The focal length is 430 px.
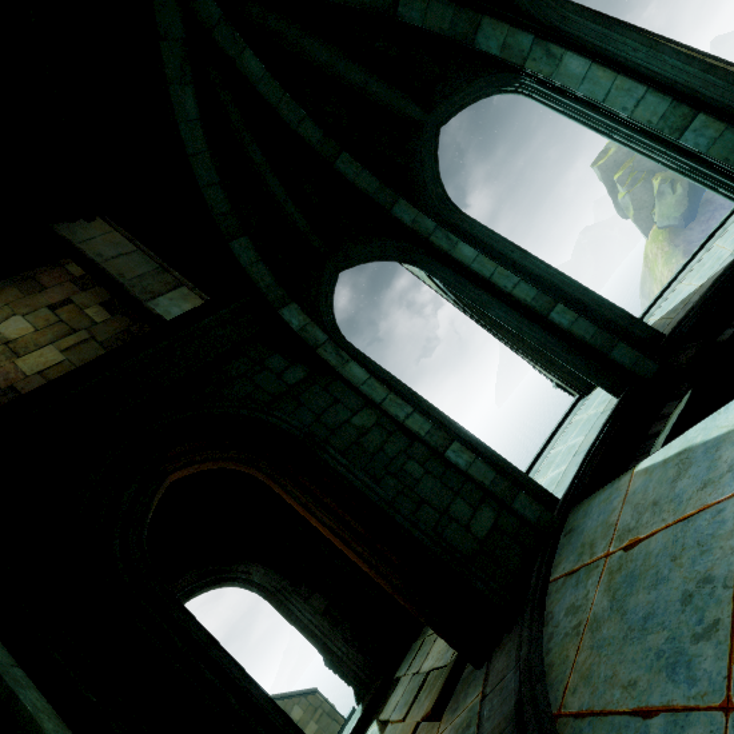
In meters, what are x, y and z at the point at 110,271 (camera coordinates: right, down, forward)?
(-3.83, -1.42, 6.60)

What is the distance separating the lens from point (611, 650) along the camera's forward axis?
3267 millimetres

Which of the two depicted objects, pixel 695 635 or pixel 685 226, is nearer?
pixel 695 635

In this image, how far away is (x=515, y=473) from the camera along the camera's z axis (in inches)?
267

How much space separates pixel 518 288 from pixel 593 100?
3051mm

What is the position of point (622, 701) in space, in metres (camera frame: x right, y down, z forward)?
(1.75, 2.28, 2.82)

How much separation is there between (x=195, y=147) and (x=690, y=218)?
235 ft

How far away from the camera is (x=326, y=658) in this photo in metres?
9.92

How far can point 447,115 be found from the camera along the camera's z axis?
26.3 feet

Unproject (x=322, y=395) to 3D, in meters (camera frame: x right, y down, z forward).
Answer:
(-0.67, 0.45, 6.63)

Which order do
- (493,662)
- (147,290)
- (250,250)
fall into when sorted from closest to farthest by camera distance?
(493,662) < (147,290) < (250,250)

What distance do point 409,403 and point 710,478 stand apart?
4.27 meters

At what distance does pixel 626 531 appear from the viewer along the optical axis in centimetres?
428

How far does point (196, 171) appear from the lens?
644cm

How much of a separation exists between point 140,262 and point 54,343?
5.56 feet

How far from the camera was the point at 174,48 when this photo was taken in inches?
221

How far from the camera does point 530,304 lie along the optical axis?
753 cm

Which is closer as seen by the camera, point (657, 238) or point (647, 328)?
point (647, 328)

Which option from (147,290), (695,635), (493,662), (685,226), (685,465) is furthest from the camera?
(685,226)

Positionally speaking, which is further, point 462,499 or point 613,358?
point 613,358

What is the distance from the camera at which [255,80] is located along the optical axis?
659cm

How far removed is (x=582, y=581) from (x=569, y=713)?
146 cm

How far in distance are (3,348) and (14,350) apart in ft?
0.41
